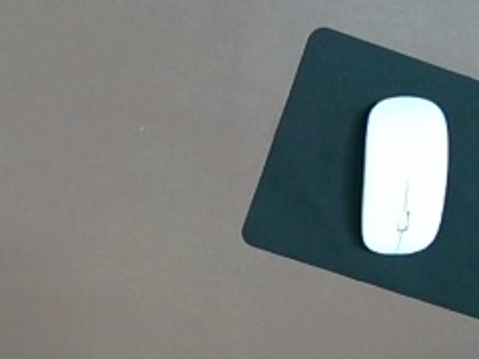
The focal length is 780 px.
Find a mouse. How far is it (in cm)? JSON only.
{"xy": [406, 140], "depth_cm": 54.0}
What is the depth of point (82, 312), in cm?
58.7
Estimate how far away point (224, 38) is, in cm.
54.6
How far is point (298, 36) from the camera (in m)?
0.55
